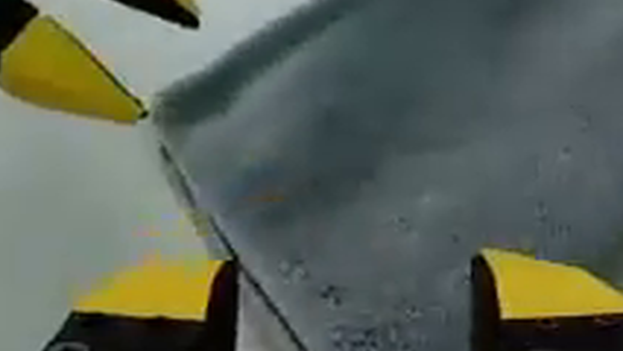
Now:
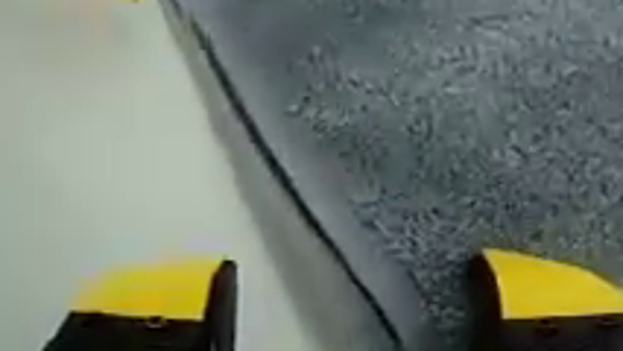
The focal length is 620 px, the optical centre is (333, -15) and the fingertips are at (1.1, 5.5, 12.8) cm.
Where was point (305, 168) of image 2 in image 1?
[295, 310]
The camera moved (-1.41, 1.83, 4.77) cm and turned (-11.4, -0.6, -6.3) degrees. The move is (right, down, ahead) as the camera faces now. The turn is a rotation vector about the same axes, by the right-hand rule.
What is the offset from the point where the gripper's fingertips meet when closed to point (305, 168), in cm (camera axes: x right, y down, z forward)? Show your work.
Same point in image 1: (295, 310)
Lens distortion: too large to triangulate
Depth by eye ~ 13.8 cm
Right of the camera = (x - centre x) * depth / focal length = (305 - 333) * 13.8 / 620 = -0.6 cm
Down from the camera = (y - centre y) * depth / focal length = (168 - (-15)) * 13.8 / 620 = 4.1 cm
Offset = (right, down, depth) - fingertips = (-0.6, 4.1, 13.8) - (1.1, 5.5, 12.8) = (-1.7, -1.4, 1.0) cm
Is that point where the fingertips would close? maybe
